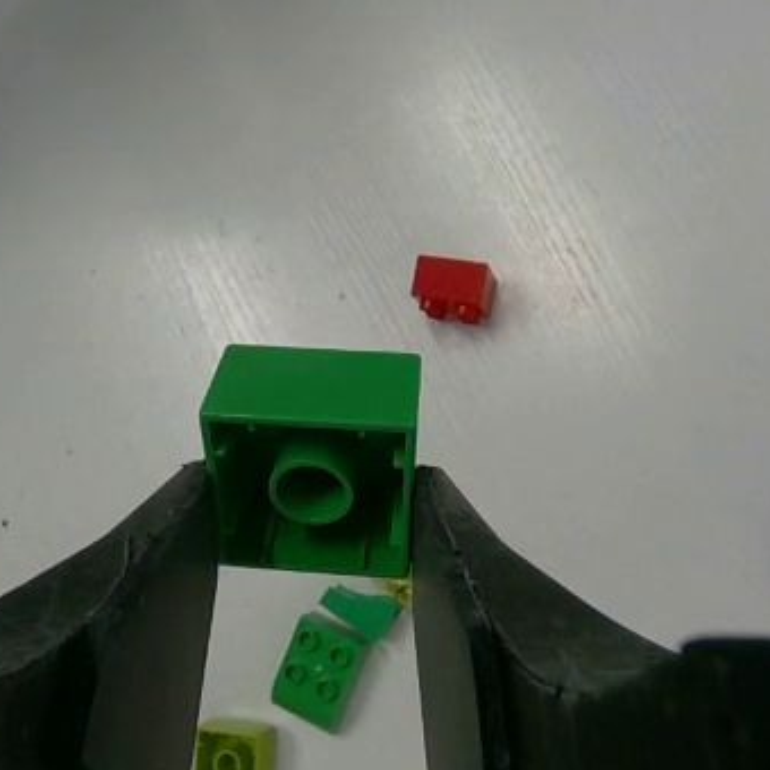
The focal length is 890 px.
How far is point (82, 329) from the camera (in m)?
0.48
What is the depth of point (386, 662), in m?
0.41
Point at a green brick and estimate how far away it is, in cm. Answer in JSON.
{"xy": [234, 750], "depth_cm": 40.2}
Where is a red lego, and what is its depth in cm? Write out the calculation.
Pixel: (451, 286)
Opposite edges: (412, 284), (493, 295)
Span in the image = √((493 - 412)² + (295 - 284)²) = 82 px
Actual span ≈ 3.6 cm
Depth = focal length · actual span / span in the image = 890 · 3.6 / 82 = 39.1 cm
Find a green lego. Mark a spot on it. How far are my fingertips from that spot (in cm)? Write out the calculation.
Where the fingertips would meet: at (314, 484), depth ≈ 14.9 cm
Green lego: at (311, 429), depth ≈ 13.6 cm
Forward = object depth - fingertip depth = 13.6 - 14.9 = -1.3 cm
Right of the fingertips ≈ 0.0 cm
Down from the fingertips ≈ -1.0 cm
Distance = √(forward² + right² + down²) = √((-1.3)² + 0.0² + (-1.0)²) = 1.6 cm
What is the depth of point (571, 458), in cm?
39.6
